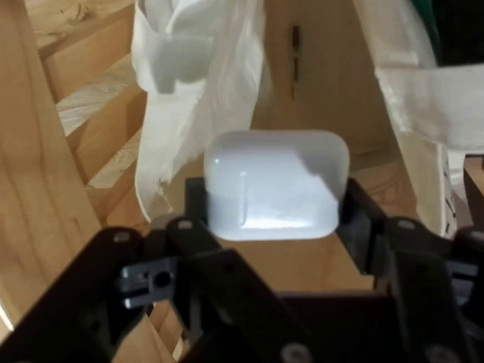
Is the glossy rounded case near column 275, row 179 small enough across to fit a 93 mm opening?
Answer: Yes
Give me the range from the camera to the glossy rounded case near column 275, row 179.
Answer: Around 150 mm
